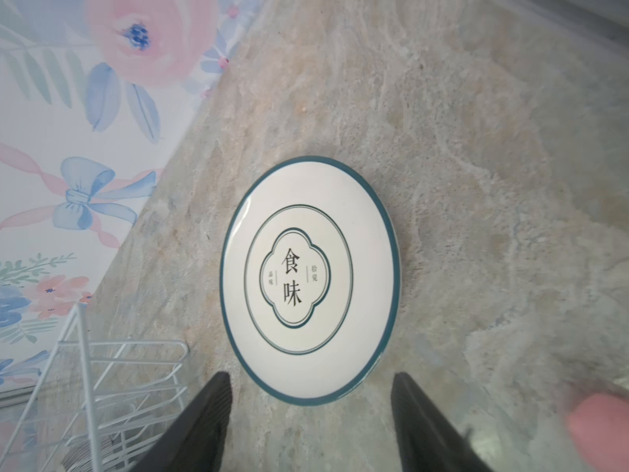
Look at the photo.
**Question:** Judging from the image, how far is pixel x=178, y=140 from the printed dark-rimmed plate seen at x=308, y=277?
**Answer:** Approximately 13.3 inches.

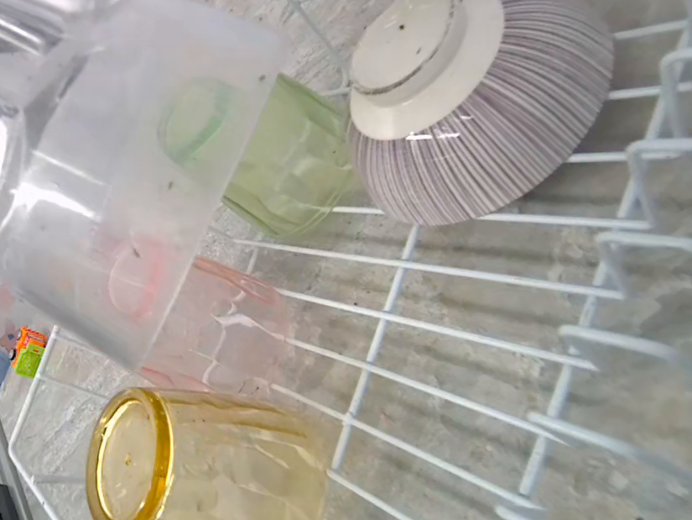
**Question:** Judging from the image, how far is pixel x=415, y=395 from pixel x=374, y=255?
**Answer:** Approximately 3.1 inches.

